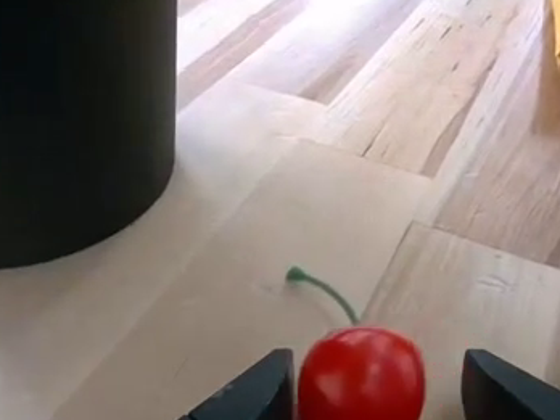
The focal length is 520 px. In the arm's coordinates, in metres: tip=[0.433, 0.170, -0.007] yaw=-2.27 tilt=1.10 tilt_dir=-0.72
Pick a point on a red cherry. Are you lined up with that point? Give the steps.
Red cherry: pixel (361, 393)
Where the gripper would land if lowered straight down: (388, 377)
Offset right in the image ~ -0.007 m
Offset up in the image ~ -0.011 m
Image right, in the arm's axes = (cos(yaw), sin(yaw)) = (cos(-2.27), sin(-2.27)) = (-0.644, -0.765)
Image up, in the arm's axes = (-sin(yaw), cos(yaw)) = (0.765, -0.644)
Move = offset right * image right + offset up * image up = -0.007 * (-0.644, -0.765) + (-0.011) * (0.765, -0.644) = (-0.004, 0.012) m
New position = tip + move = (0.433, 0.170) + (-0.004, 0.012) = (0.429, 0.182) m
Length of the move = sqrt((-0.004)**2 + 0.012**2) = 0.013 m
Lined up (within 0.02 m)? 0.013 < 0.02, so yes
